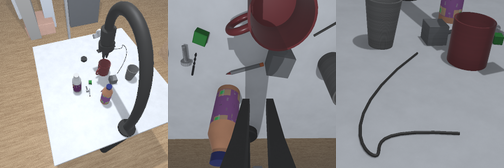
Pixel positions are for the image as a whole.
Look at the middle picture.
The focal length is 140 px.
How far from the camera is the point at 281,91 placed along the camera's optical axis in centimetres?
35.8

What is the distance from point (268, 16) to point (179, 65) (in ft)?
0.665

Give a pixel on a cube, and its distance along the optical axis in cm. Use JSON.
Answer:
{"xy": [200, 37], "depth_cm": 23.9}

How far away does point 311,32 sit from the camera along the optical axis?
0.257 m

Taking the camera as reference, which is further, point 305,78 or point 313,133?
point 313,133

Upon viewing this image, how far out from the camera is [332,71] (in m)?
0.246

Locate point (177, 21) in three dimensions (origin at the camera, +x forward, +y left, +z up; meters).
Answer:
(0.243, 0.124, 0.104)

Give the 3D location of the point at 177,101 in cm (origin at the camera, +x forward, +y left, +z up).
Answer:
(37.4, 19.1, -4.7)

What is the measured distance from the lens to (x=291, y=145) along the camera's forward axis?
254.5 centimetres

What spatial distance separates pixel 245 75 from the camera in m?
0.322

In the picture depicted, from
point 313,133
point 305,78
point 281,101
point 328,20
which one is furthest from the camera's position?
point 313,133

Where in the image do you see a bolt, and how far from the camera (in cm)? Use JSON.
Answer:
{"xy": [185, 59], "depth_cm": 27.8}

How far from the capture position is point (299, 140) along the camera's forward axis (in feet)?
7.977

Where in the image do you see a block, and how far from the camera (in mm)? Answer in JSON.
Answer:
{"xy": [279, 63], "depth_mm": 250}

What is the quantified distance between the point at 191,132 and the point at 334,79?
0.444 meters

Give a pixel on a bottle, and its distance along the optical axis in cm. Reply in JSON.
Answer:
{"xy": [223, 122], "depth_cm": 26.0}

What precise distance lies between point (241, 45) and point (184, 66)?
0.118m

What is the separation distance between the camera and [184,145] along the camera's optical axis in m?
2.397

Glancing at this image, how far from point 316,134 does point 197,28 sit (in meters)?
0.510

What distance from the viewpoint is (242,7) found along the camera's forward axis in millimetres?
230

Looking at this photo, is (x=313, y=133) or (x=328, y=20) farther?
(x=313, y=133)

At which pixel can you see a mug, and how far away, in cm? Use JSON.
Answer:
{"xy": [277, 23], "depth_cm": 24.2}

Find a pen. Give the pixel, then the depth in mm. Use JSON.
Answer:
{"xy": [246, 68], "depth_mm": 300}
